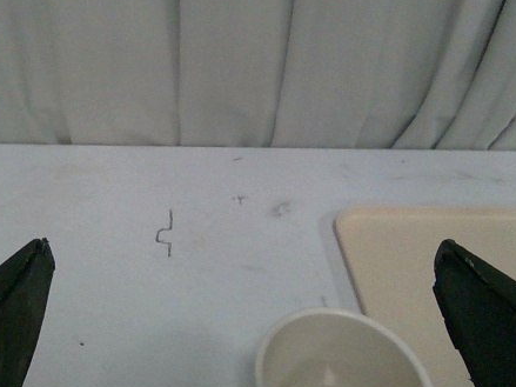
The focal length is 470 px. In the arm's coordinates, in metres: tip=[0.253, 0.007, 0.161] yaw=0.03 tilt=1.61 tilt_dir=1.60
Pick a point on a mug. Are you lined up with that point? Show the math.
Mug: pixel (344, 373)
Spot straight below the gripper: below the picture
Offset right in the picture ≈ 0.102 m
Offset up in the picture ≈ 0.129 m
Picture right, in the arm's axes = (cos(yaw), sin(yaw)) = (cos(0.03), sin(0.03)) = (1.000, 0.030)
Picture up, in the arm's axes = (-sin(yaw), cos(yaw)) = (-0.030, 1.000)
Move = offset right * picture right + offset up * picture up = 0.102 * (1.000, 0.030) + 0.129 * (-0.030, 1.000) = (0.098, 0.132) m
New position = tip + move = (0.253, 0.007) + (0.098, 0.132) = (0.351, 0.139) m
Length of the move = sqrt(0.098^2 + 0.132^2) = 0.164 m
Lined up (within 0.02 m)? 0.164 >= 0.02, so no
